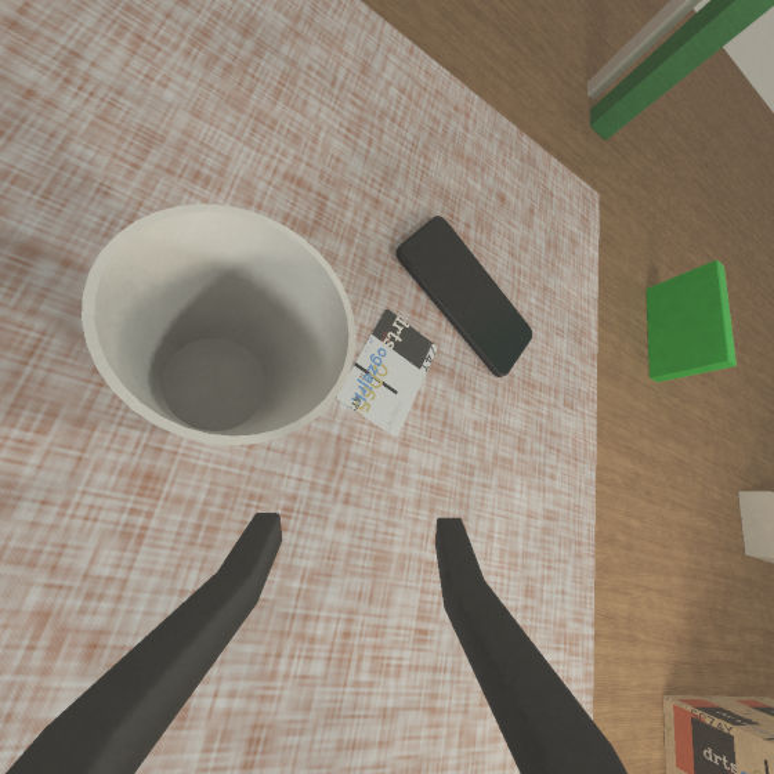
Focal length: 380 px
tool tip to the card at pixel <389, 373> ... 6.7 inches
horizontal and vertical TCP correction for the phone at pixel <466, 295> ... 2.9 inches right, then 2.1 inches up
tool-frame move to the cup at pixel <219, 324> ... 3.4 inches left, then 1.9 inches up, then 4.3 inches forward
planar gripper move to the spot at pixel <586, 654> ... 6.8 inches right, then 9.0 inches down
